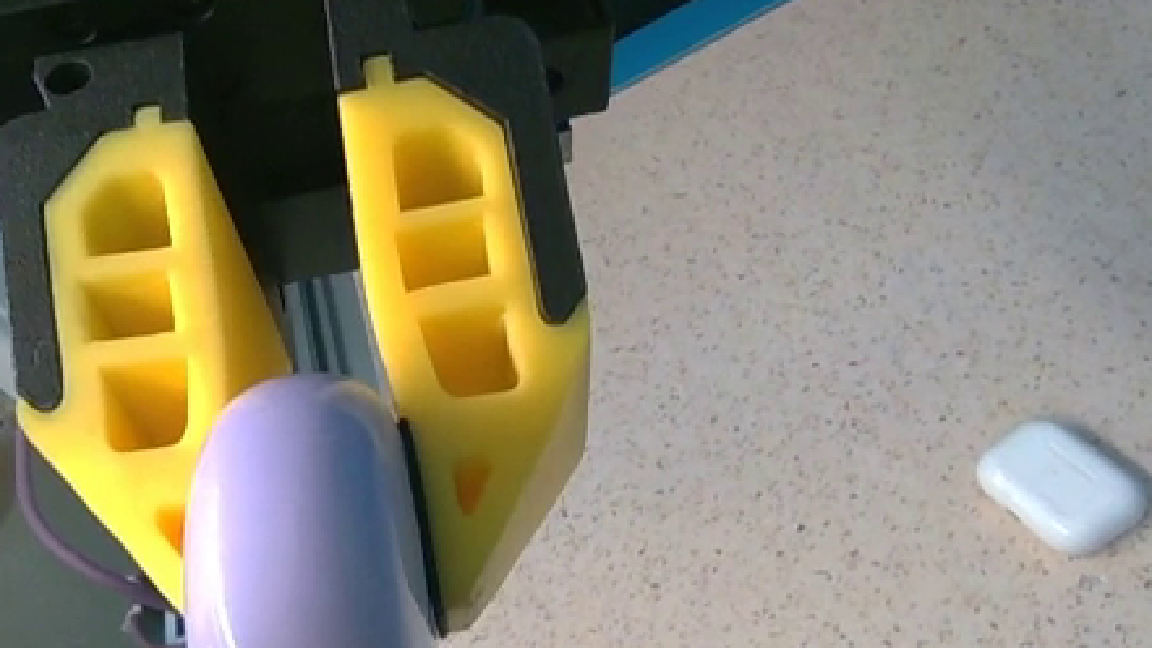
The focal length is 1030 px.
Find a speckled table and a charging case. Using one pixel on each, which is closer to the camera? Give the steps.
Speckled table: at (889, 207), depth ≈ 57.6 cm
Charging case: at (1064, 487), depth ≈ 42.3 cm
Comparison: 42.3 < 57.6
Answer: charging case
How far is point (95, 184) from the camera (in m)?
0.125
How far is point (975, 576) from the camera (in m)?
0.436
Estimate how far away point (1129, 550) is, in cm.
41.5
